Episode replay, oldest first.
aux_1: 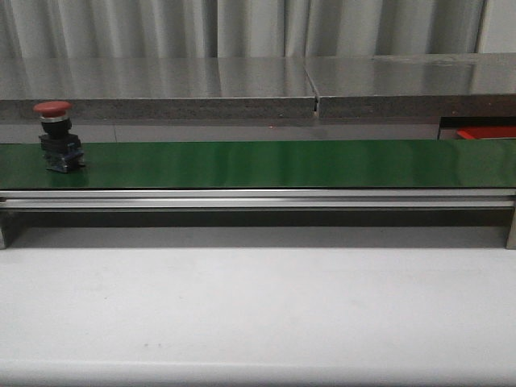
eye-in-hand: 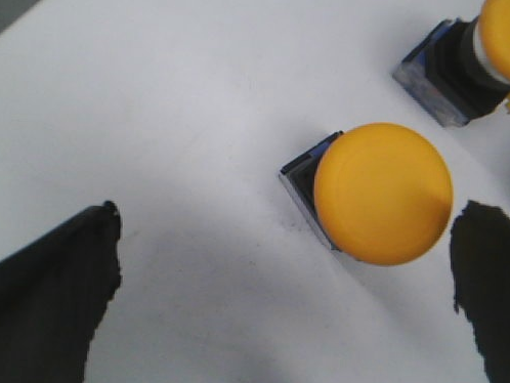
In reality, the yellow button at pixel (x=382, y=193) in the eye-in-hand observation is 3.8cm wide.
